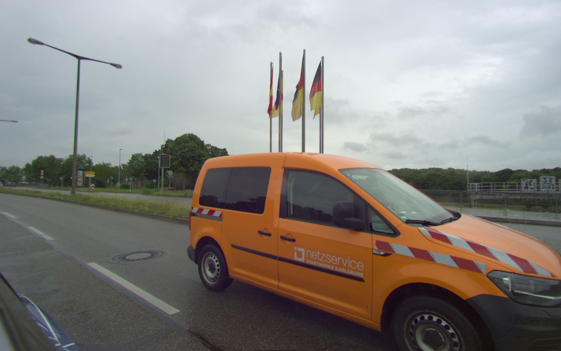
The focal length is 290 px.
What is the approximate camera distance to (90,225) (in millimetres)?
9221

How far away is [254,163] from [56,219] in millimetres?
10039

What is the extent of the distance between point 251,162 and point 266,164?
0.21 m

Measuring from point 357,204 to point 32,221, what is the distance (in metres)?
11.3

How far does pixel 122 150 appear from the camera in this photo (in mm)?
59473

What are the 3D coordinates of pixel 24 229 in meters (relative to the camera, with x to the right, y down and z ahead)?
(-7.18, 1.52, 8.31)

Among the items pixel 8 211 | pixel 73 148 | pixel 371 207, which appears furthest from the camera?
pixel 73 148

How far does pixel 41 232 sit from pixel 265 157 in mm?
7196

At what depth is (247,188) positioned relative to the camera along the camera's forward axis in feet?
11.4

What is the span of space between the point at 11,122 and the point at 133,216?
159ft

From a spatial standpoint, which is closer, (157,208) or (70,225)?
(70,225)

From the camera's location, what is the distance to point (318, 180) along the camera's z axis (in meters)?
4.54

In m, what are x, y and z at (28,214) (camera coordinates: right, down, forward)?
(-10.20, 1.60, 11.99)

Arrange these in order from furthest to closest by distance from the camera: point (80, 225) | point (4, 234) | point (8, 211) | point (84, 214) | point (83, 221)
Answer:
point (8, 211) > point (84, 214) > point (83, 221) > point (80, 225) > point (4, 234)

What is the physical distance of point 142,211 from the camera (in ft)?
38.4

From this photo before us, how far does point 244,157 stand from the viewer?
13.6ft

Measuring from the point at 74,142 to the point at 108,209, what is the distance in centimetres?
982

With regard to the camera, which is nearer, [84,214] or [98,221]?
[98,221]

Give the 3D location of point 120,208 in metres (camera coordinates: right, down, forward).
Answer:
(-6.94, 1.50, 13.03)

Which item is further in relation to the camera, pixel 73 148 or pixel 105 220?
pixel 73 148

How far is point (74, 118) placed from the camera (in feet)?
66.8

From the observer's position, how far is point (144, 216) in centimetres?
1113

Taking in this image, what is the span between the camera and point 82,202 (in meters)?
16.6
